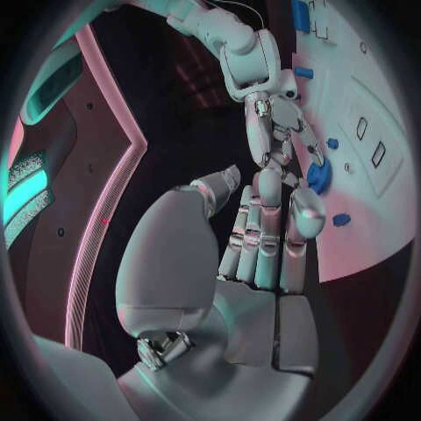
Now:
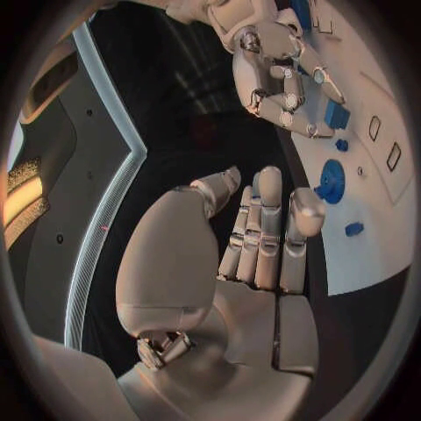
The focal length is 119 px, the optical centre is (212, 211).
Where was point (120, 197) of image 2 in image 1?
[120, 190]
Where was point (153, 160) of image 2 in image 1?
[153, 153]
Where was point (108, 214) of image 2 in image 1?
[108, 207]
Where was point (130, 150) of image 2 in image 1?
[130, 143]
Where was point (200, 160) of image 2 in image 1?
[200, 152]
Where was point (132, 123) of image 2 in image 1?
[133, 116]
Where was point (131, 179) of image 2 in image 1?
[131, 172]
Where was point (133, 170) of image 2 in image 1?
[134, 163]
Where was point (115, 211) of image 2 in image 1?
[115, 204]
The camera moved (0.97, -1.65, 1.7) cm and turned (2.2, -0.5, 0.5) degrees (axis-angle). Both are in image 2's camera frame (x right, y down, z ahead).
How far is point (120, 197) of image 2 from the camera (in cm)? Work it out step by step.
Match in image 1: (120, 190)
Lens distortion: too large to triangulate
Depth ≈ 111.9 cm
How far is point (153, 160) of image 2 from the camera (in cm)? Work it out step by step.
Match in image 1: (153, 153)
Lens distortion: too large to triangulate
Depth ≈ 133.8 cm
